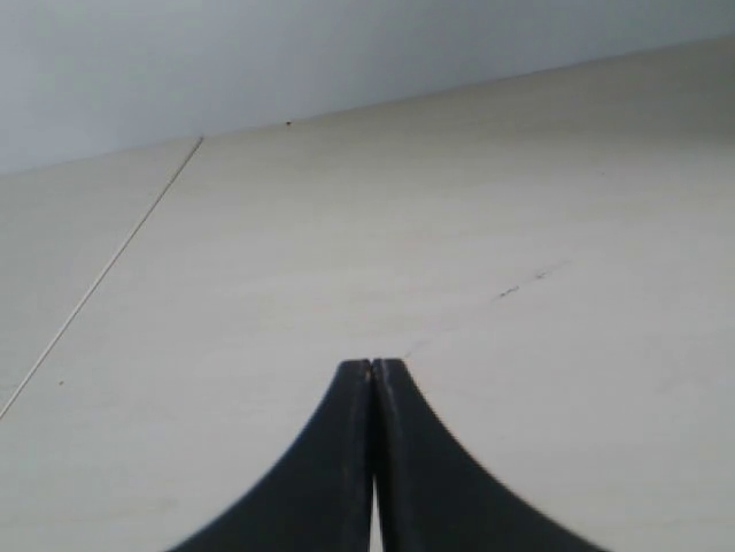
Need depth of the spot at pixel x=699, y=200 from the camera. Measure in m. The camera is 0.401 m from the spot at pixel x=699, y=200.
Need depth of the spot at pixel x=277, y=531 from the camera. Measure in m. The camera is 0.062 m from the spot at pixel x=277, y=531.
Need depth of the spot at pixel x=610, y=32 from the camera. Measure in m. The camera is 0.607 m from the spot at pixel x=610, y=32.
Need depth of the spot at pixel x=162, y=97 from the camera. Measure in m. The camera is 0.704 m from the spot at pixel x=162, y=97.
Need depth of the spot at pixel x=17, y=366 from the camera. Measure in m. The camera is 0.448 m from the spot at pixel x=17, y=366.
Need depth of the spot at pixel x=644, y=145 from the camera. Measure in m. The camera is 0.472 m from the spot at pixel x=644, y=145.
